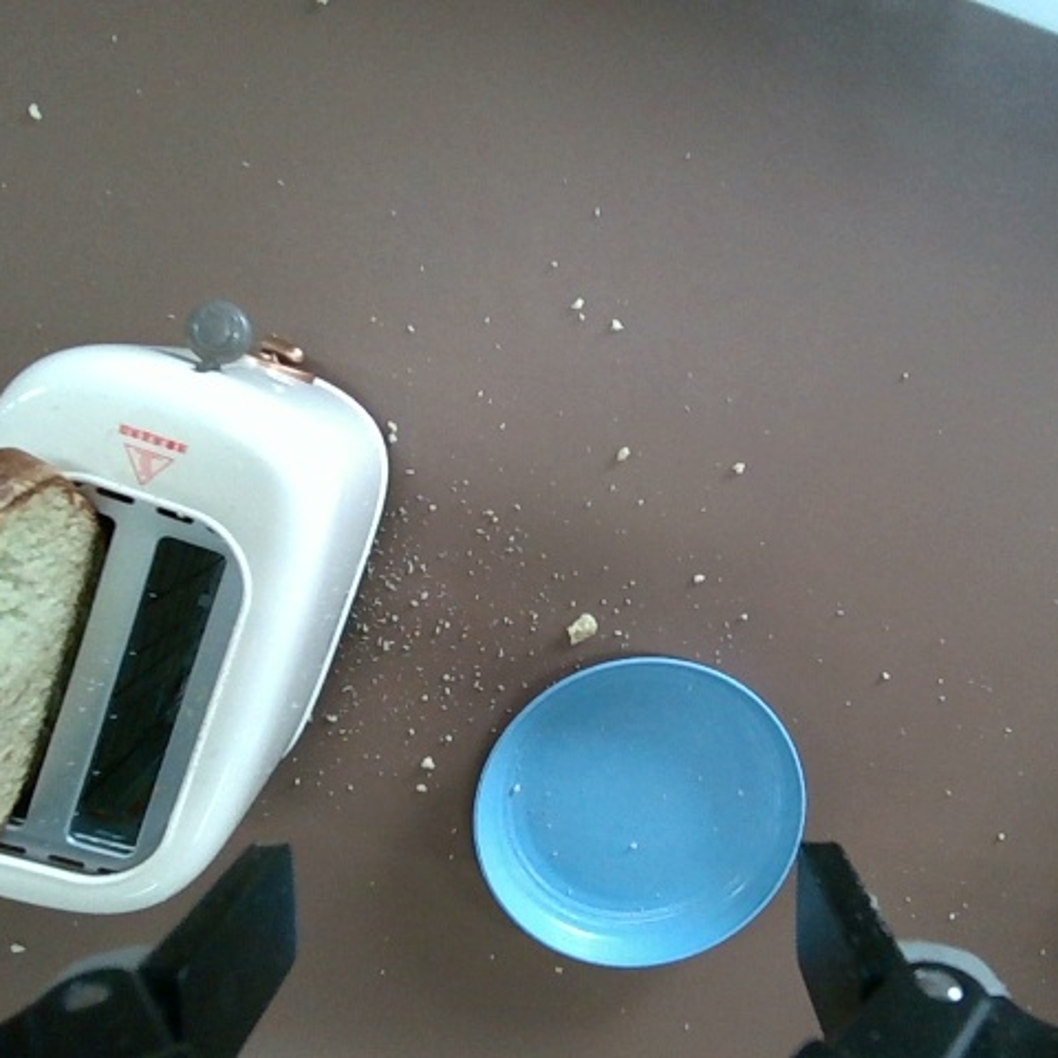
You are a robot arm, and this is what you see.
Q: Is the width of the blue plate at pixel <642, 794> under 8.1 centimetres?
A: No.
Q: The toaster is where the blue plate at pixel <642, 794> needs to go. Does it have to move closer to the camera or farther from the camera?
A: Closer.
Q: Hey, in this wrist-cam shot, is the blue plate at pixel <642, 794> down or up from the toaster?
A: Down.
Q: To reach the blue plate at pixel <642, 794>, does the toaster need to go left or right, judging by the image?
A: Right.
